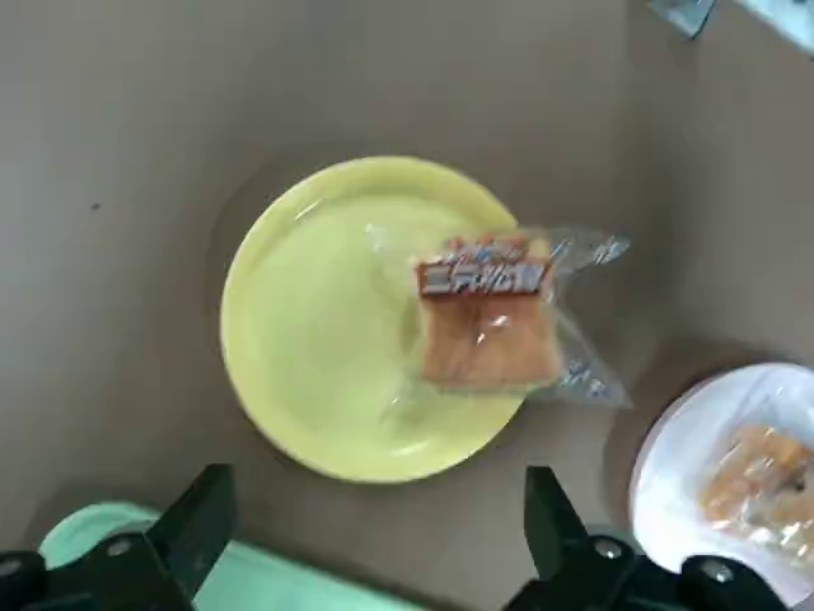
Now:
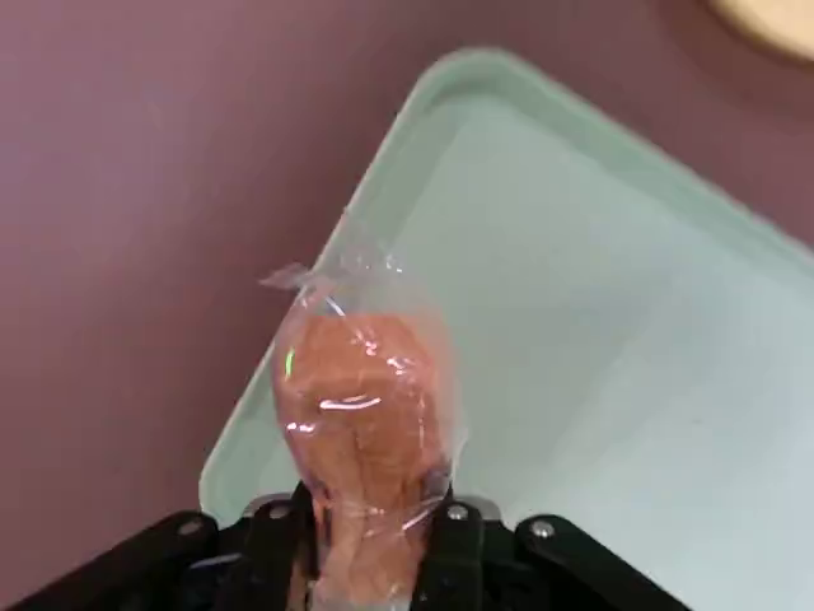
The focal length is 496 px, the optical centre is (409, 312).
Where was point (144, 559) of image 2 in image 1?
on the gripper
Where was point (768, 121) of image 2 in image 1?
[371, 488]
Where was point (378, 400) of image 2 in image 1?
out of view
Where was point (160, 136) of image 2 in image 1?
out of view
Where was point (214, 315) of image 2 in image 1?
out of view
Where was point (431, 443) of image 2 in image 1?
moved
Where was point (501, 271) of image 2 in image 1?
out of view
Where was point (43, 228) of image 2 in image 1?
out of view
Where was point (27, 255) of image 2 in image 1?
out of view
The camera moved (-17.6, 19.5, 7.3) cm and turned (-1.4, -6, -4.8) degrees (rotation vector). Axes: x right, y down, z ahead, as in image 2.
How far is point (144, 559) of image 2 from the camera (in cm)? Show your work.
In image 1: it moves with the camera, so can't triangulate
Estimated depth ~ 9.2 cm
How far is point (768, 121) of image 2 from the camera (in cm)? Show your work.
In image 1: (371, 488)
Lens distortion: small
Without the rotation = (371, 488) rotated by (1.4, 6, 4.8) degrees = (409, 472)
Shift in x = 409 - 768 = -359 px
Pixels from centre = 409 - 409 = 0 px
Depth = (focal length * move right - pixels from centre * move ahead) / shift = (496 * (-17.6) - 0 * 7.3) / (-359) = (-8729.6 - 0) / (-359) = -8729.6 / (-359) = 24.3 cm
